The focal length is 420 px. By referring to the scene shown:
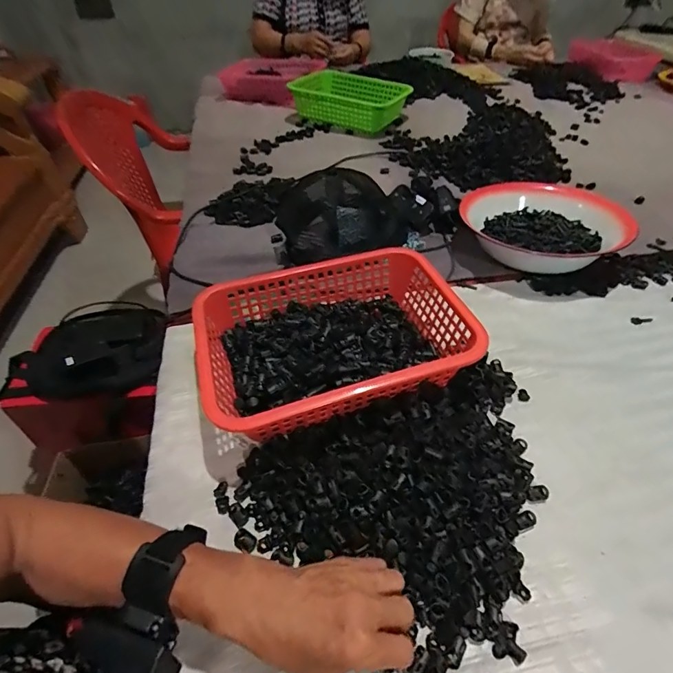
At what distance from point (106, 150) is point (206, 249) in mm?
564

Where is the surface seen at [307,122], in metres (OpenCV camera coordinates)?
(-0.074, -0.552, 1.080)

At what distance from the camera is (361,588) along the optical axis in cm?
28.8

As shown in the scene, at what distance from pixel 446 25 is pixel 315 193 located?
1653mm

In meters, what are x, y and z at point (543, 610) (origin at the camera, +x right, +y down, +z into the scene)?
(0.172, 0.228, 0.348)

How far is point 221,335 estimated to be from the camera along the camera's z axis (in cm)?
51.6

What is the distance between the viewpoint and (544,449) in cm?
45.5

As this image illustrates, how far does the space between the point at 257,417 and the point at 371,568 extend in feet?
0.522

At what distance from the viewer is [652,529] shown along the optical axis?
0.393 m

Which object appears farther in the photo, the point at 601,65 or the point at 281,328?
the point at 601,65

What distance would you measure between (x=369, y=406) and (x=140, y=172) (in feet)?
3.188

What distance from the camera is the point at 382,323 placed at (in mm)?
534

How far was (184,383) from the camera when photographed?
50.2 cm

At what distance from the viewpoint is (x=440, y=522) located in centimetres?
37.1

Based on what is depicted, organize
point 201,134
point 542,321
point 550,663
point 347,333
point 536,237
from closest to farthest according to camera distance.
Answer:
point 550,663, point 347,333, point 542,321, point 536,237, point 201,134

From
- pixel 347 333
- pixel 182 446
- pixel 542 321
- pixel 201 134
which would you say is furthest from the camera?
pixel 201 134

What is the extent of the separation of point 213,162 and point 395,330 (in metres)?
0.803

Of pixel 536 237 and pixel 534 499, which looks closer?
pixel 534 499

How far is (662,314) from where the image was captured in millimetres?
596

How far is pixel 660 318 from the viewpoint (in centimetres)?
59.1

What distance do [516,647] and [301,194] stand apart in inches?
24.73

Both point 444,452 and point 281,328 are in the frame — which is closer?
point 444,452

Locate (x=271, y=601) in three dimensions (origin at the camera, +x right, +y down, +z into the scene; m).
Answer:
(-0.042, 0.172, 0.272)
